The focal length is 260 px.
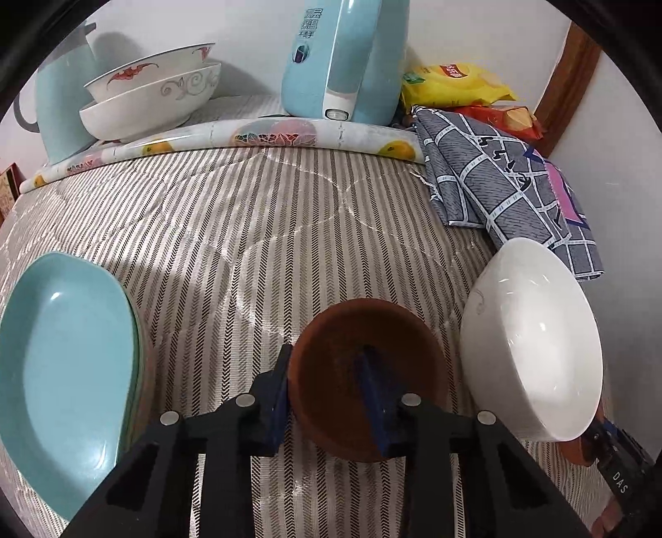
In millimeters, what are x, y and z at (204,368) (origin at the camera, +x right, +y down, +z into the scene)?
(-64, 42, 116)

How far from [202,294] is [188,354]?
0.119ft

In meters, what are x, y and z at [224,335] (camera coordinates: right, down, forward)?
(-0.055, 0.025, 0.127)

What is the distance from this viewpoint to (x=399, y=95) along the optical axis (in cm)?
23.0

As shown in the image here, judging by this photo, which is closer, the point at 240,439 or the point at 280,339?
the point at 240,439

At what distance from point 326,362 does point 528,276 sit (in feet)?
0.455

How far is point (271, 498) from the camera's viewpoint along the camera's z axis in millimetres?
88

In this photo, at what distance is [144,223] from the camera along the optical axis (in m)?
0.155

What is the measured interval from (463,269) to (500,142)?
0.160 m

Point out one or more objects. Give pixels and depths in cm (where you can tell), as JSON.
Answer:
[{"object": "flask", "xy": [58, 108]}, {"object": "striped quilt", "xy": [256, 232], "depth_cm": 16.3}, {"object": "kettle", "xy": [343, 58]}]

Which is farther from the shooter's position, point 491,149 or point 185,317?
point 491,149

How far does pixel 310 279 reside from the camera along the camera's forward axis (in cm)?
15.2

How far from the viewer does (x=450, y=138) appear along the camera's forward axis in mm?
171

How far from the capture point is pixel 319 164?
212 millimetres

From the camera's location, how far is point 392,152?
0.220 metres

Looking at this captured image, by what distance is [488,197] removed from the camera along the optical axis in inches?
6.10

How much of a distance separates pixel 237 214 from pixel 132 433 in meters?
0.152

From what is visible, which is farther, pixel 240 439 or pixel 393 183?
pixel 393 183
